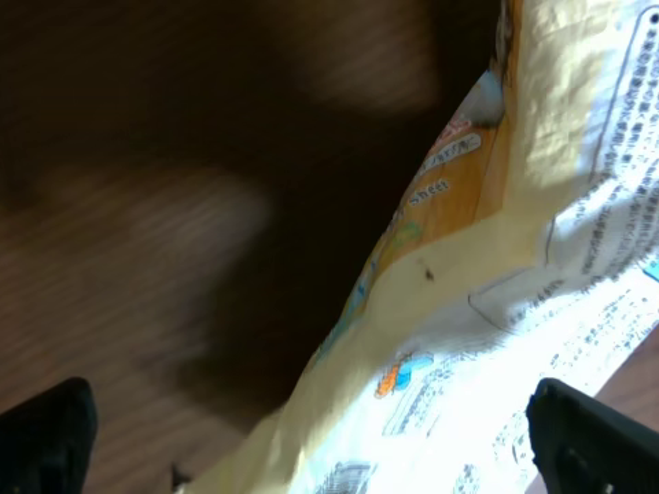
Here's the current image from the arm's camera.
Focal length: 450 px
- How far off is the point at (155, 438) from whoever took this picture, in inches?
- 6.6 in.
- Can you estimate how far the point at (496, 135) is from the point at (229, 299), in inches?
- 3.9 in.
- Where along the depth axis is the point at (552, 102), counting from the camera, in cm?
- 10.3 cm.
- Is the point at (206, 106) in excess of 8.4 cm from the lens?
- Yes.
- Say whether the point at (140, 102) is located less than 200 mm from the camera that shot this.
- Yes.
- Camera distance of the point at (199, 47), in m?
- 0.130 m.
